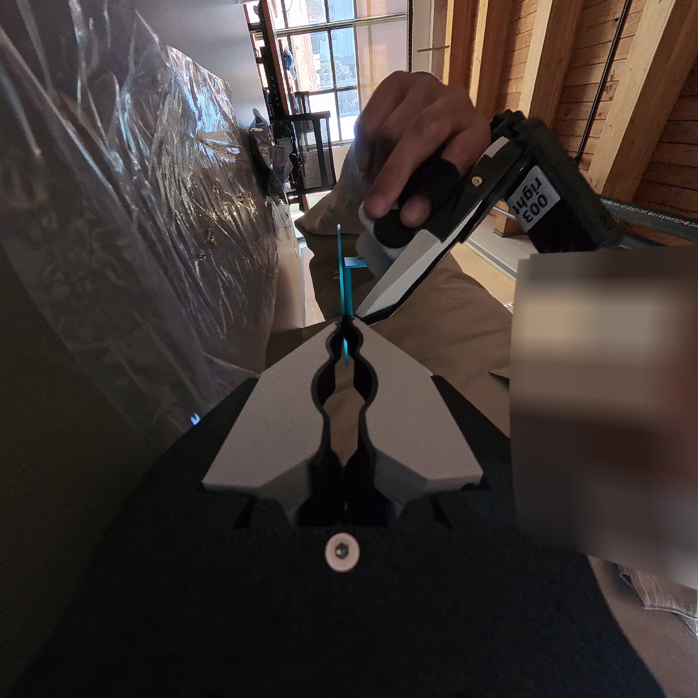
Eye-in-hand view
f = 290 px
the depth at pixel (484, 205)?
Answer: ~0.194 m
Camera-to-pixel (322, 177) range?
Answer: ~2.031 m
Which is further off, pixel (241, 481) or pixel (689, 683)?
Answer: pixel (689, 683)
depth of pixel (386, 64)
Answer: ~4.961 m
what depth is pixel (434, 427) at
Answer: ~0.078 m
